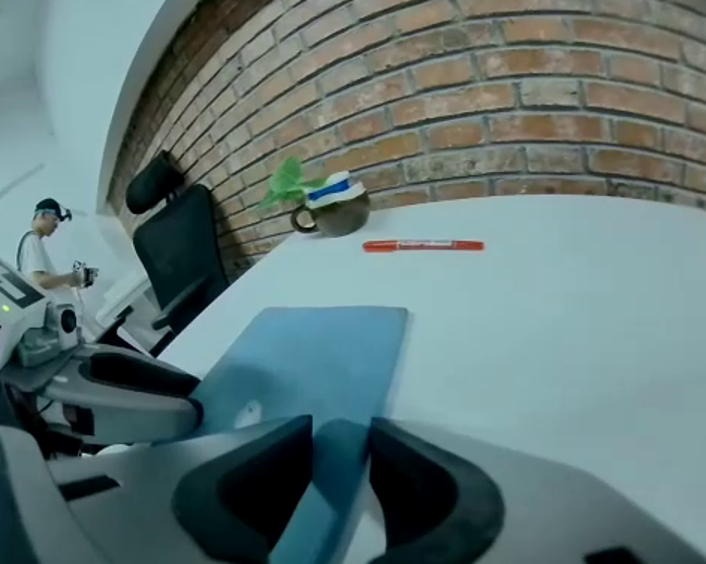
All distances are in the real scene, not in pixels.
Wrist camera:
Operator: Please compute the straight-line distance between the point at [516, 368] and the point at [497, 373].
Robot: ~12 millimetres
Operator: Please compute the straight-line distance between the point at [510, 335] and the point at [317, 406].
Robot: ~127 millimetres
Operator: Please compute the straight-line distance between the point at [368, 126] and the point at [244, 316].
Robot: ~451 millimetres
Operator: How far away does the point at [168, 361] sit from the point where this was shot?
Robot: 221 millimetres.
